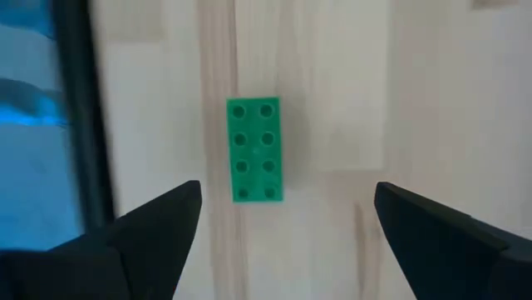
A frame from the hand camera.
Query: Is the gripper pointing at the green block at pixel (253, 113) tightly enough, meaning within 0.5 in?
Result: no
Query: how far forward along the gripper's axis is the green block at pixel (253, 113) relative to the finger tips
Report lengths in inches.
Result: 2.0 in
